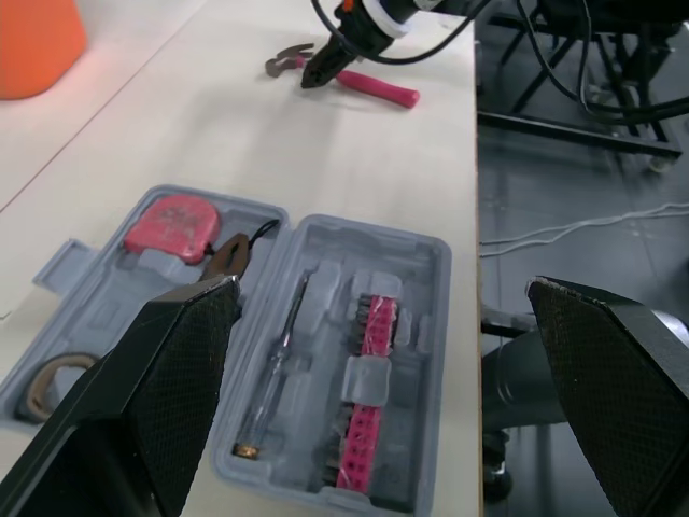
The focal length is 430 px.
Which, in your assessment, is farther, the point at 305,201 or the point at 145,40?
the point at 145,40

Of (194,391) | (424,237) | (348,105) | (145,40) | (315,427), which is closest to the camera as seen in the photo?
(194,391)

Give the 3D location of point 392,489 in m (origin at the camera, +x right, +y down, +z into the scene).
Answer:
(0.025, 0.127, 0.230)

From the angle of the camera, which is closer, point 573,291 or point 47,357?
point 573,291

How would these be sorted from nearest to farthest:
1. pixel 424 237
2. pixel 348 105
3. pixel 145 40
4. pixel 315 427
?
pixel 315 427 → pixel 424 237 → pixel 348 105 → pixel 145 40

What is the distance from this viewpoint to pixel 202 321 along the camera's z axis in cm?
7.9

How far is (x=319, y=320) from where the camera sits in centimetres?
28.5

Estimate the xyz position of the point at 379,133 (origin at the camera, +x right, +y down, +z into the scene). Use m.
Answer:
(0.034, -0.127, 0.438)

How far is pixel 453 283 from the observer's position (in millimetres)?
325

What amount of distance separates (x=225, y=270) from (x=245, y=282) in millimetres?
18

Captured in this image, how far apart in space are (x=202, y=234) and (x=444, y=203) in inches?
8.14

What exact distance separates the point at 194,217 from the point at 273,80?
240 millimetres

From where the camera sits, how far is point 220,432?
0.234m

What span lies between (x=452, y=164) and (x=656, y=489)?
0.380 metres

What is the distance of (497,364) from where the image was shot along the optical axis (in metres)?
0.501

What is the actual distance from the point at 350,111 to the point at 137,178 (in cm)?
22.4

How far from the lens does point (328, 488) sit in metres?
0.220

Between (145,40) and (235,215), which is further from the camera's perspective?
(145,40)

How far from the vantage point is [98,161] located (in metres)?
0.390

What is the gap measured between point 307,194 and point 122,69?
302 mm

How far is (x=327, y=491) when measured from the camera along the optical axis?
0.219 m

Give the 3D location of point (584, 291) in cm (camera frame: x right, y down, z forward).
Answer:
(4.7, 0.7, 8.4)

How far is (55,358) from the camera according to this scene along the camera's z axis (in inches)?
10.10
